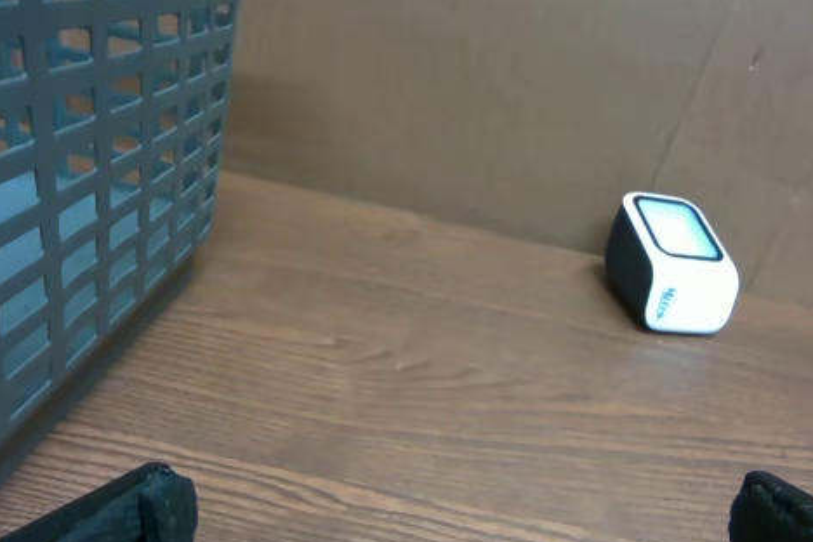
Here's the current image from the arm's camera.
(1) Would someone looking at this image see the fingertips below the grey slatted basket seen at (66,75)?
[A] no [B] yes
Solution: B
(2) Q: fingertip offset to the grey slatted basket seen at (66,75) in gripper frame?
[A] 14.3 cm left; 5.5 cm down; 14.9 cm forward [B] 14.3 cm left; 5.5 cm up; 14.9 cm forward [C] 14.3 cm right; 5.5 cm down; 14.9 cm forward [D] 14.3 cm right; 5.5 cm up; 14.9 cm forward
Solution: B
